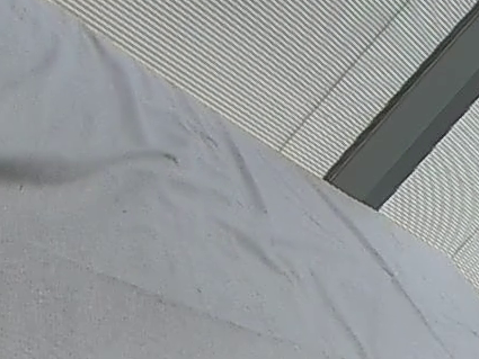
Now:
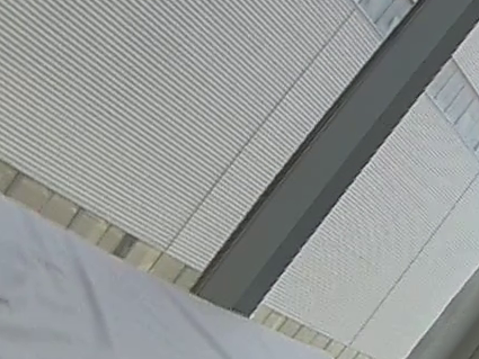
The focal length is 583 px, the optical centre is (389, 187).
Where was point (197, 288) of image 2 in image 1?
[329, 181]
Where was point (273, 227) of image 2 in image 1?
[406, 126]
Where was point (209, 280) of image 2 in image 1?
[339, 174]
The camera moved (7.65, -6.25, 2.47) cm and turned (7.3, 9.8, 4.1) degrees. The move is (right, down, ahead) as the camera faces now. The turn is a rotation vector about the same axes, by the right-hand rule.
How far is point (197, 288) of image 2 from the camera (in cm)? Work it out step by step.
Same point in image 1: (329, 181)
Lens distortion: too large to triangulate
Depth by eye ≈ 143.4 cm
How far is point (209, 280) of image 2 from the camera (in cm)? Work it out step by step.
Same point in image 1: (339, 174)
Lens distortion: too large to triangulate
Depth by eye ≈ 143.0 cm
